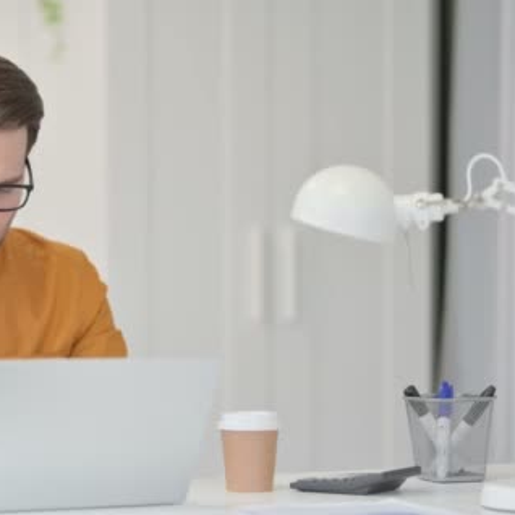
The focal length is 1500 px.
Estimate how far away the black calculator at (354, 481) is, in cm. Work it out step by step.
Edge pixels: (290, 487), (420, 473)
Real size across the view ≈ 17.7 cm
Apparent size = √((420 - 290)² + (487 - 473)²) = 131 px
Distance from the camera = focal length · real size / apparent size = 1500 · 17.7 / 131 = 202.7 cm
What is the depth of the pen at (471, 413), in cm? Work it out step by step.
Edge pixels: (494, 385), (454, 441)
Real size across the view ≈ 10.1 cm
Apparent size = √((494 - 454)² + (441 - 385)²) = 69 px
Distance from the camera = focal length · real size / apparent size = 1500 · 10.1 / 69 = 219.6 cm
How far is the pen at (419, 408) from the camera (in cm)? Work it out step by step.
Edge pixels: (406, 387), (435, 436)
Real size across the view ≈ 8.5 cm
Apparent size = √((435 - 406)² + (436 - 387)²) = 57 px
Distance from the camera = focal length · real size / apparent size = 1500 · 8.5 / 57 = 223.7 cm
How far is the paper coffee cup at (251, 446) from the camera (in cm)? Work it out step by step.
Edge pixels: (248, 410), (248, 493)
Real size across the view ≈ 11.3 cm
Apparent size = 493 - 410 = 83 px
Distance from the camera = focal length · real size / apparent size = 1500 · 11.3 / 83 = 204.2 cm
